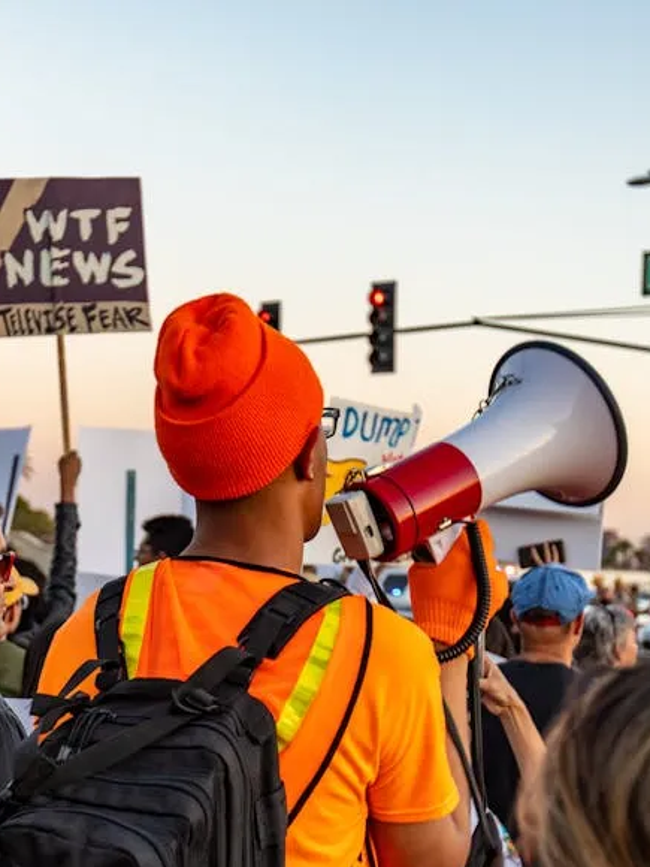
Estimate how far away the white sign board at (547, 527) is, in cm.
395.9
